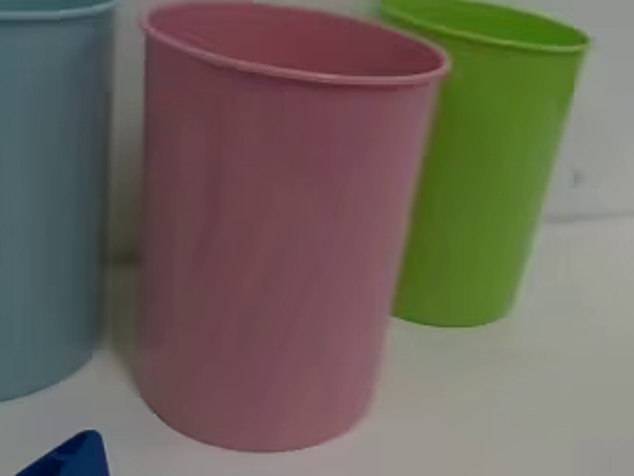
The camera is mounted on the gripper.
Q: For my lab report, what is the width of the pink bin at pixel column 277, row 215? Roughly is fine.
A: 14 cm
Q: how long is the pink bin at pixel column 277, row 215
Roughly is fine.
A: 27 cm
Q: distance from camera to the pink bin at pixel column 277, row 215? Roughly is fine.
A: 38 cm
